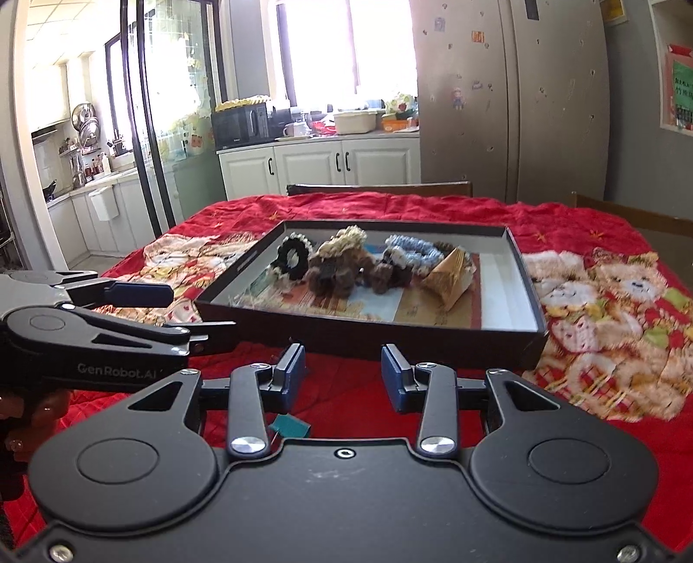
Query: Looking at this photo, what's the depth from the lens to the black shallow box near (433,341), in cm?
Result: roughly 23.3 cm
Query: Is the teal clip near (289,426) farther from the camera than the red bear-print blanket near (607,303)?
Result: no
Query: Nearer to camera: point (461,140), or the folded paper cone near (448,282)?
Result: the folded paper cone near (448,282)
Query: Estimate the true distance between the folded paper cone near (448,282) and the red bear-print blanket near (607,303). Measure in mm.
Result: roughly 199 mm
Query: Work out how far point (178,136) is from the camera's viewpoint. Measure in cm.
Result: roughly 179.9 cm
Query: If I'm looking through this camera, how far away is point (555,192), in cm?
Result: roughly 118.3 cm
